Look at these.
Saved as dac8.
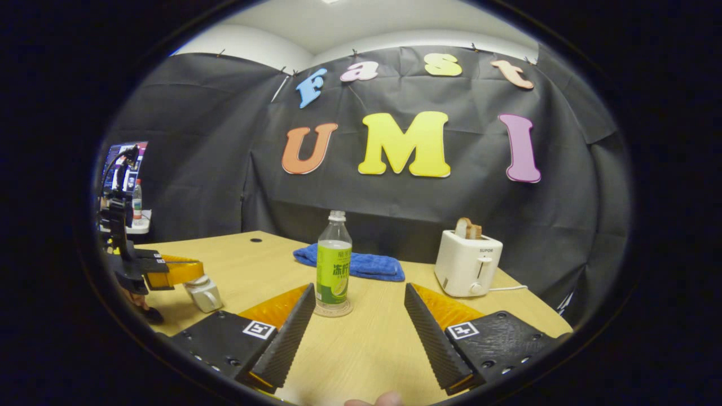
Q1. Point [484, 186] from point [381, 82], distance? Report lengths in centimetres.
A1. about 76cm

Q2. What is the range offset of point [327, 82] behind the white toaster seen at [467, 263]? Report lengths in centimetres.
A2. about 57cm

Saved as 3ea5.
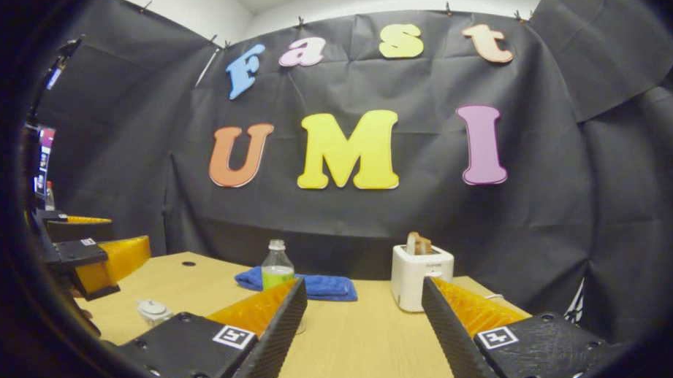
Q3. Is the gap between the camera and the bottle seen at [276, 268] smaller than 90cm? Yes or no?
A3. yes

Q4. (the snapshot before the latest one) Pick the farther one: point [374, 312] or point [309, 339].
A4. point [374, 312]

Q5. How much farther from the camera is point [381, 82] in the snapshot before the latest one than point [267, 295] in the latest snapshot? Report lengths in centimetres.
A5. 61cm

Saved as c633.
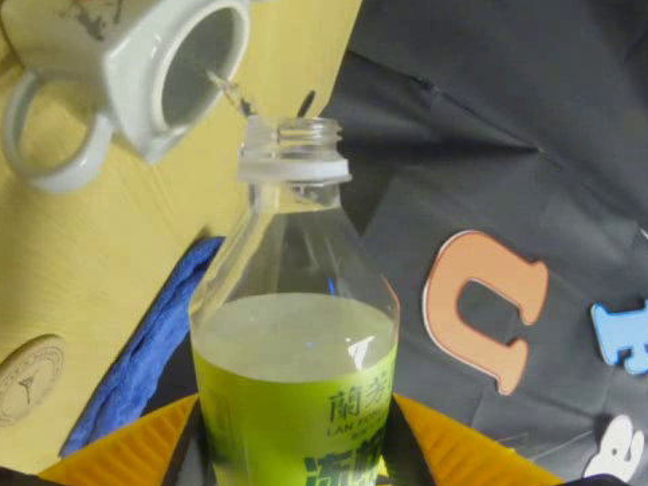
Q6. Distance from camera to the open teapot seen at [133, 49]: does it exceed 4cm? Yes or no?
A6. yes

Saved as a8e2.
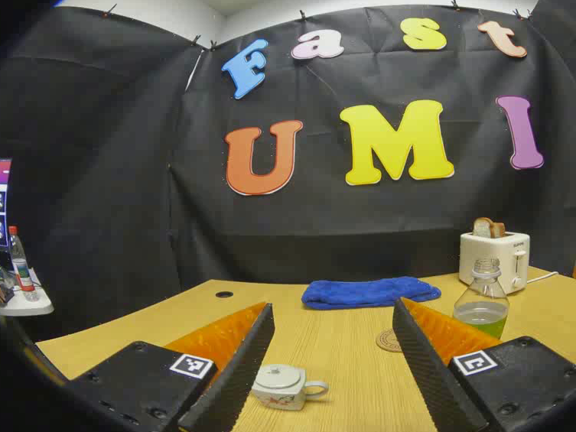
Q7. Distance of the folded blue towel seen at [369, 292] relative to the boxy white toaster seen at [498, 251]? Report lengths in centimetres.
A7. about 33cm

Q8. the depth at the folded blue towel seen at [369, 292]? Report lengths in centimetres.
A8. about 56cm

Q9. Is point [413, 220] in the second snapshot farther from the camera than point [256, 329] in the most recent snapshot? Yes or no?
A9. yes

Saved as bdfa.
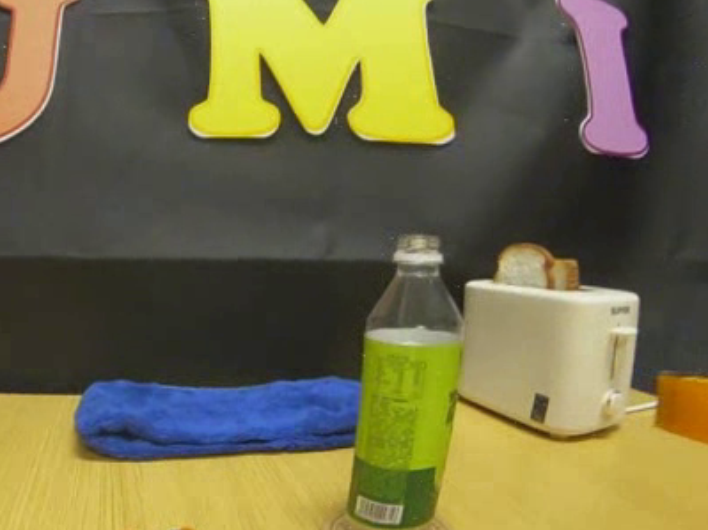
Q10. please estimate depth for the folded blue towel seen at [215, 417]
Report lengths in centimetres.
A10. about 50cm

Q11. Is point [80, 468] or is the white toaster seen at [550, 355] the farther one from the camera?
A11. the white toaster seen at [550, 355]

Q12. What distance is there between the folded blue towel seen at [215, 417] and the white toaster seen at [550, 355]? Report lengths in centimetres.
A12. about 34cm

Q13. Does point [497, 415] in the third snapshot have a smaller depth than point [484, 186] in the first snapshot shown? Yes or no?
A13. no

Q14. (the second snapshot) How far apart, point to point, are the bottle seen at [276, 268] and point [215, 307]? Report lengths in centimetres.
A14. about 26cm

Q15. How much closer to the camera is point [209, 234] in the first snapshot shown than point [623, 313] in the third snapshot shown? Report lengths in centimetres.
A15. 23cm

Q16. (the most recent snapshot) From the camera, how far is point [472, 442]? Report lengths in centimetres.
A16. about 53cm

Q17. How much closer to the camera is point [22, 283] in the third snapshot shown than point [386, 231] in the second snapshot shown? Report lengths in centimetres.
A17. 51cm

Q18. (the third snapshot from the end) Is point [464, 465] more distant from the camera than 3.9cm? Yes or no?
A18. yes

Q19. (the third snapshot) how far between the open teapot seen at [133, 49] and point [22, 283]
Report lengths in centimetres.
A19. about 18cm

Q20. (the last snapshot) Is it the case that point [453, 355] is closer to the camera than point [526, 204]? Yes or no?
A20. yes

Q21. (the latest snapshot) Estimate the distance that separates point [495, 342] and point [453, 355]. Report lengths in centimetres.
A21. about 33cm

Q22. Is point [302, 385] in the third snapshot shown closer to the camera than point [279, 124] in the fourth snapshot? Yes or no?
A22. yes

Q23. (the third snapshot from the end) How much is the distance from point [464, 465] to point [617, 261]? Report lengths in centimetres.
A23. about 126cm

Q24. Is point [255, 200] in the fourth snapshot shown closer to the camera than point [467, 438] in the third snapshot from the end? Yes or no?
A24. no

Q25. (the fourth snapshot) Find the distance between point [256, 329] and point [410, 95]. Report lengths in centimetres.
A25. about 84cm

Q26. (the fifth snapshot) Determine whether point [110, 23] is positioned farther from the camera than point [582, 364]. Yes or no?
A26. yes

